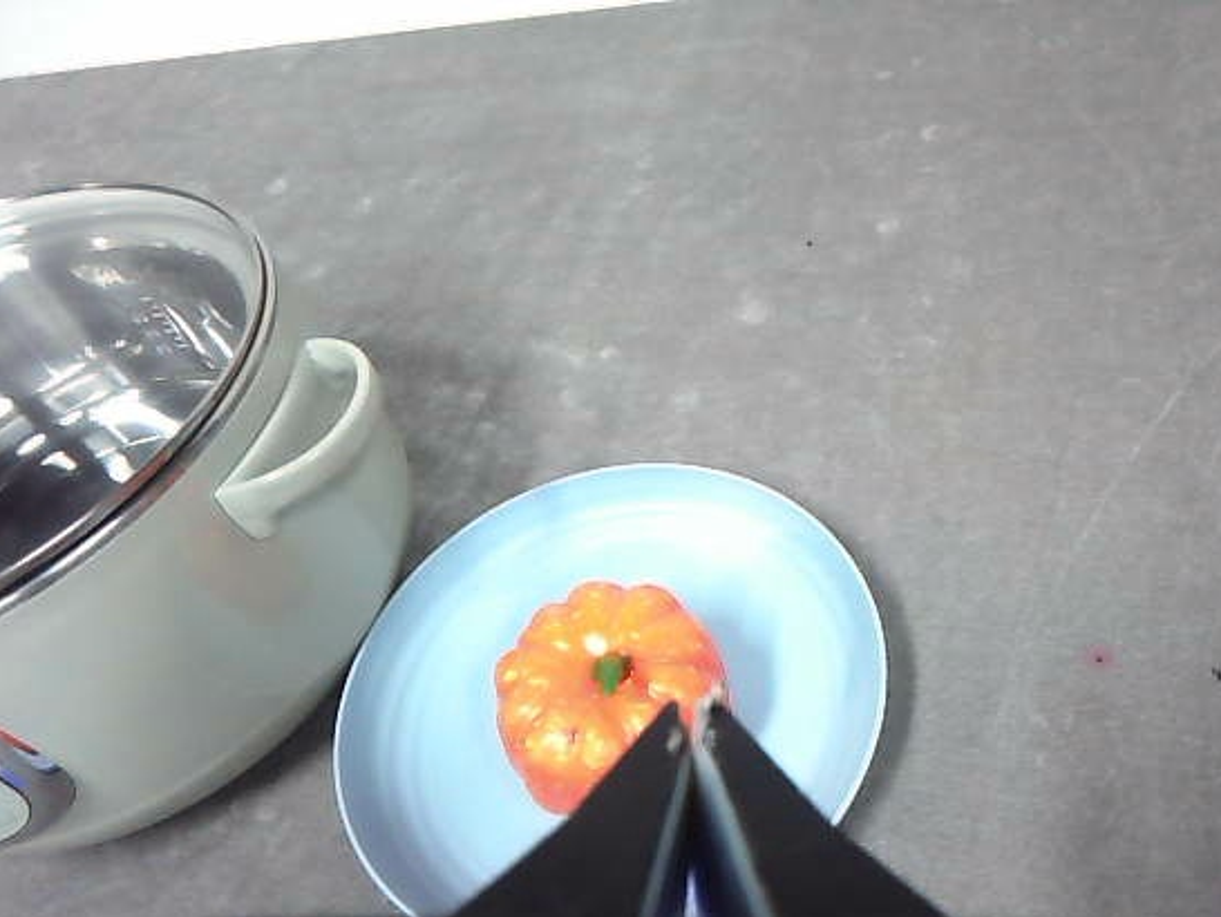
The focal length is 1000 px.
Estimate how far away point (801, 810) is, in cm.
9.8
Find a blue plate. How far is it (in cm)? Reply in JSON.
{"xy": [801, 584], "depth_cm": 38.7}
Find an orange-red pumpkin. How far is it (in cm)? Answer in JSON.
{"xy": [611, 689], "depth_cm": 31.6}
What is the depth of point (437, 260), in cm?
58.1
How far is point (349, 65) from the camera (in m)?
0.760
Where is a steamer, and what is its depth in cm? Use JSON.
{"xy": [162, 627], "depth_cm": 31.5}
